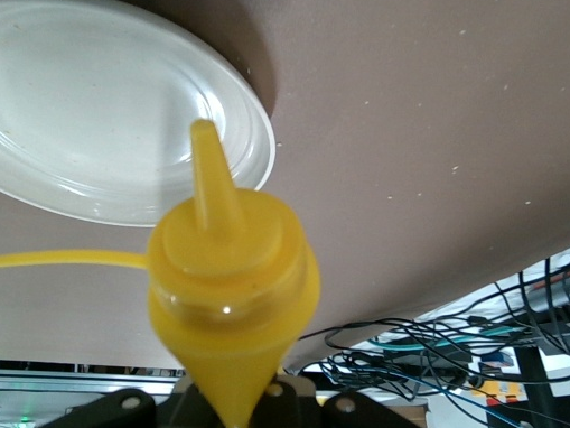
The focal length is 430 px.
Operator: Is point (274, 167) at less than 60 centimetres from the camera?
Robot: yes
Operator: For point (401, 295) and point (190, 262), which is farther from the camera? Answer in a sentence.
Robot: Comparing how far point (401, 295) and point (190, 262) are from the camera, the farther is point (401, 295).
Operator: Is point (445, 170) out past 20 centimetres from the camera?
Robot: yes
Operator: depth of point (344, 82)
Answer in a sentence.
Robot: From where the picture was taken, point (344, 82) is about 25 centimetres away.
